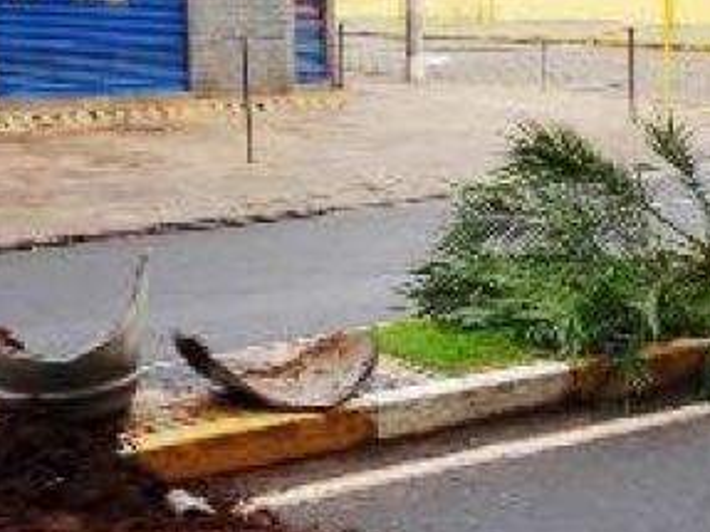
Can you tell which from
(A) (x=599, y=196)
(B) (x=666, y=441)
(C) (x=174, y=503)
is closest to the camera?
(C) (x=174, y=503)

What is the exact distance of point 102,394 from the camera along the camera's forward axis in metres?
5.47

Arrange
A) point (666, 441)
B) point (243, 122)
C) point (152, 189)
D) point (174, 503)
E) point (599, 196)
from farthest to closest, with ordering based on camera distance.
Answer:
point (243, 122) → point (152, 189) → point (599, 196) → point (666, 441) → point (174, 503)

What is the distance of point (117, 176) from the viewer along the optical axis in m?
15.5

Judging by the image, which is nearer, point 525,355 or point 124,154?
point 525,355

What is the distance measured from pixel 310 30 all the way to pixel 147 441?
1796 cm

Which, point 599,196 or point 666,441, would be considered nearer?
point 666,441

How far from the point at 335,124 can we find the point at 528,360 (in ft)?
43.2

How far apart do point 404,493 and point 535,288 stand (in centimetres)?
183

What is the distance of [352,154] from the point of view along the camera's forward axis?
16999 mm

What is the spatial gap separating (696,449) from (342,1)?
46964 millimetres

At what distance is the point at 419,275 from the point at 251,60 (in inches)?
548

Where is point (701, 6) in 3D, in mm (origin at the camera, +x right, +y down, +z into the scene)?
(8001, -6018, 37435)

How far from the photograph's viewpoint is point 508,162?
798cm

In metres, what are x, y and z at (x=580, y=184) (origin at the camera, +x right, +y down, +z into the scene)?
(1.05, -0.38, 7.53)

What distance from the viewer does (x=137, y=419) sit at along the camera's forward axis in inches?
233

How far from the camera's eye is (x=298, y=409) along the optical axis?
600cm

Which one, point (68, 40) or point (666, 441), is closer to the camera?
point (666, 441)

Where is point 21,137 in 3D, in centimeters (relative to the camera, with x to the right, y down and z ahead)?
(-388, -150, 1821)

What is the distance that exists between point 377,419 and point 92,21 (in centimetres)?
1505

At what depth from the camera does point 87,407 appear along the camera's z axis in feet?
17.8

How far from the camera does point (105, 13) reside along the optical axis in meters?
20.3

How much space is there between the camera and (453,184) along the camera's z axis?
585 inches
